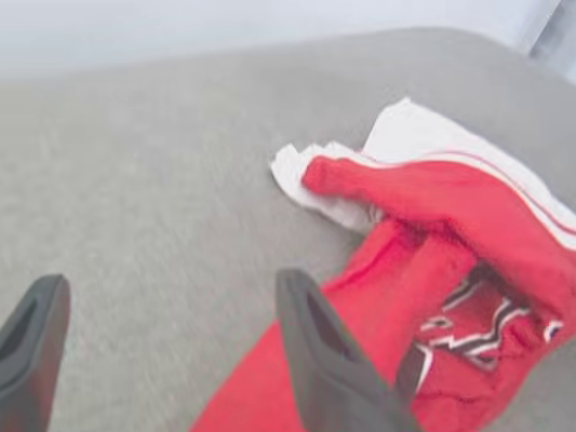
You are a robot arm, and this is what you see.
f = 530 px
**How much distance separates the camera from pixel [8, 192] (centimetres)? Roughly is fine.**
28 cm

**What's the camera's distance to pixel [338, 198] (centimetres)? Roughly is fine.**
34 cm

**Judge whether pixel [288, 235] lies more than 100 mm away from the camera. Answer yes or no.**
yes

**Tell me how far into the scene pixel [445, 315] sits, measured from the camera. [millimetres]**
272 mm

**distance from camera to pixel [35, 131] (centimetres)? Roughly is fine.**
32 cm

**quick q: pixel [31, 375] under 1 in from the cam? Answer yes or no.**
no

